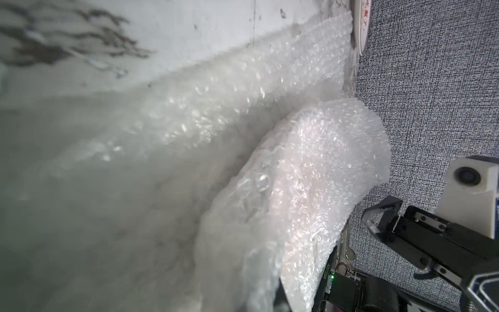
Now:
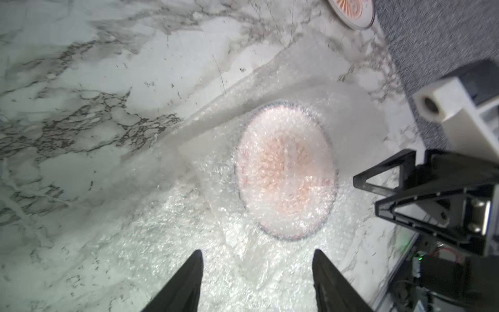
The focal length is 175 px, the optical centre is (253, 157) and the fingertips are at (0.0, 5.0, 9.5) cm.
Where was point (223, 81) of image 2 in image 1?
[256, 13]
